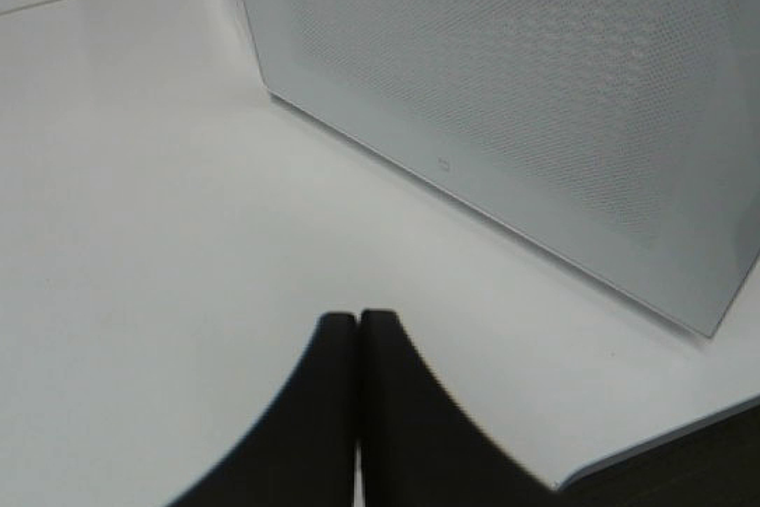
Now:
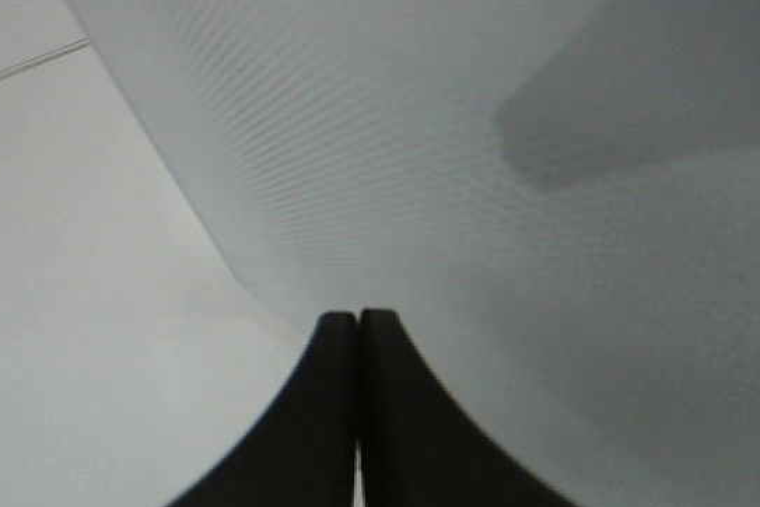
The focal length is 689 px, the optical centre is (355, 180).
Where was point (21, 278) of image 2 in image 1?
[144, 76]
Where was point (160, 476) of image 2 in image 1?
[229, 162]
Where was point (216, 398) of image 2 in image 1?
[262, 133]
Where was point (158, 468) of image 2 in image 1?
[229, 159]
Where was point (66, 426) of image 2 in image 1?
[174, 141]
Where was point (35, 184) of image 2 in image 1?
[151, 32]
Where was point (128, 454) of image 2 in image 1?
[211, 153]
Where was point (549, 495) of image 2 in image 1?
on the gripper
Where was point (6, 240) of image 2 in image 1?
[134, 58]
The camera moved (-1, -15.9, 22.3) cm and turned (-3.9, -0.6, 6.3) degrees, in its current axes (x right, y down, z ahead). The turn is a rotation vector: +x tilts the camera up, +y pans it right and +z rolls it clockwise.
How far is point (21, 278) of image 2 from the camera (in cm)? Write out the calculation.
Same point in image 1: (144, 76)
Lens distortion: small
Without the rotation = (144, 76) rotated by (3.9, 0.6, -6.3) degrees = (137, 52)
Disparity in y = 52 - 278 = -226 px
Pixels from centre = 52 - 180 = -128 px
Depth = (focal length × move down - pixels from centre × move ahead) / disparity = (689 × (-15.9) - (-128) × 22.3) / (-226) = (-10955.1 - (-2854.4)) / (-226) = -8100.7 / (-226) = 35.8 cm
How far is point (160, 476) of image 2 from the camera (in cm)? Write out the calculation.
Same point in image 1: (229, 162)
Lens distortion: small
Without the rotation = (229, 162) rotated by (3.9, 0.6, -6.3) degrees = (232, 129)
Disparity in y = 129 - 476 = -347 px
Pixels from centre = 129 - 180 = -51 px
Depth = (focal length × move down - pixels from centre × move ahead) / disparity = (689 × (-15.9) - (-51) × 22.3) / (-347) = (-10955.1 - (-1137.3)) / (-347) = -9817.8 / (-347) = 28.3 cm
